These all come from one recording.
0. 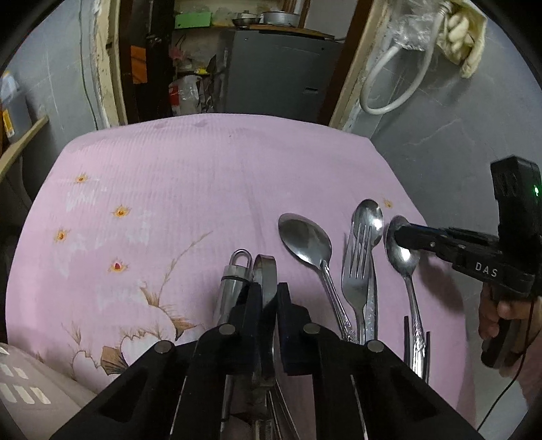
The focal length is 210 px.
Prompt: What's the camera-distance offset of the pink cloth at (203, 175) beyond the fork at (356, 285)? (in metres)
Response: Around 0.025 meters.

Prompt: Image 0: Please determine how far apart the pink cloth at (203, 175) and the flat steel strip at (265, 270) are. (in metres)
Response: Around 0.104 meters.

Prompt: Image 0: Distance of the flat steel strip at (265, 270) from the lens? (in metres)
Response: Around 0.122 meters.

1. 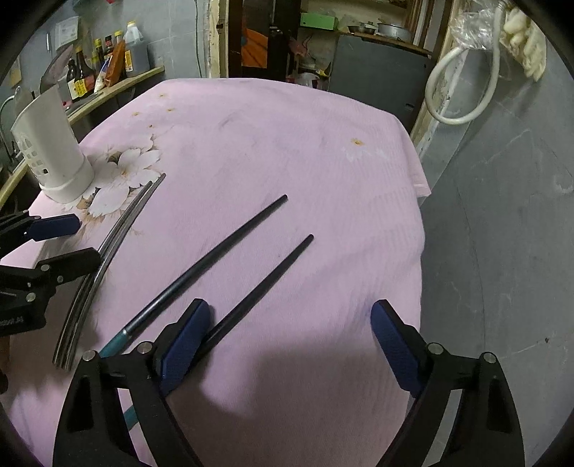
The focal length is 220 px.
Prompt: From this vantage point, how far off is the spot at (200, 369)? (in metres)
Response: Around 0.095 meters.

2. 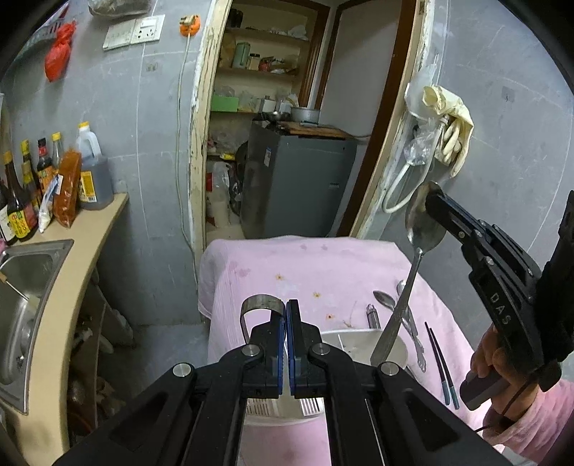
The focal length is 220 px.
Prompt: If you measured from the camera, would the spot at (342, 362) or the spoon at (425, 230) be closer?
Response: The spot at (342, 362).

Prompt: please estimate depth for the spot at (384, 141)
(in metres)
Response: Around 0.744 meters.

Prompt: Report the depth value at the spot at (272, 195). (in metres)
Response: Around 1.111 meters.

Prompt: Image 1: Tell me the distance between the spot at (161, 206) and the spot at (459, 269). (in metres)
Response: Around 0.586 meters.

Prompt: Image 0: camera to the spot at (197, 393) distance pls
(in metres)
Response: Around 0.046 meters.

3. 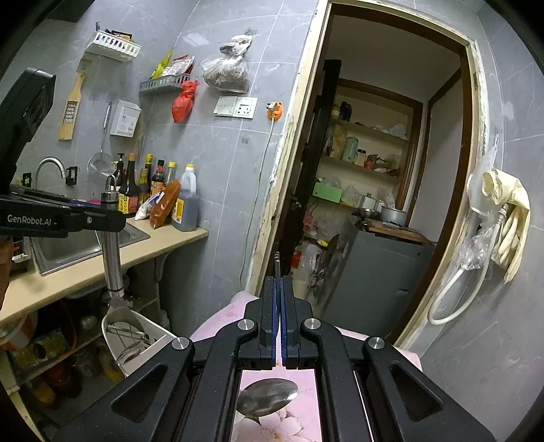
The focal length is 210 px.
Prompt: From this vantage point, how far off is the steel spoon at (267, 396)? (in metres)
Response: Around 0.128 meters.

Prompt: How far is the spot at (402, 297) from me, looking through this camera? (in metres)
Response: Around 0.976 meters.

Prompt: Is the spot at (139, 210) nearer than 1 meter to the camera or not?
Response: Yes.

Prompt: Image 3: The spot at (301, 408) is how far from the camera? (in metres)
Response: Around 0.230 meters.

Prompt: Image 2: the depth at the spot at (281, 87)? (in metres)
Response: Around 1.531 meters.

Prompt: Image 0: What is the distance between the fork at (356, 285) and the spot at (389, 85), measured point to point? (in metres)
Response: Around 0.645 meters.

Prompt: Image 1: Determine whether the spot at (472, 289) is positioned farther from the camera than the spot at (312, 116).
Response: Yes.

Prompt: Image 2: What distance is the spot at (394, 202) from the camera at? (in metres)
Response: Around 0.866 meters.

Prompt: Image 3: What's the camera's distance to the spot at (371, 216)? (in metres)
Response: Around 1.251 meters.

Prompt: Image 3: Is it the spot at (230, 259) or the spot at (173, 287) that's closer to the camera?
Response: The spot at (230, 259).

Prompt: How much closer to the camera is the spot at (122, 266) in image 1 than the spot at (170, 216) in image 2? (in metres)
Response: 0.529 meters.

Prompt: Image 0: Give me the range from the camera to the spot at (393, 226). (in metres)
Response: Around 0.176 meters.

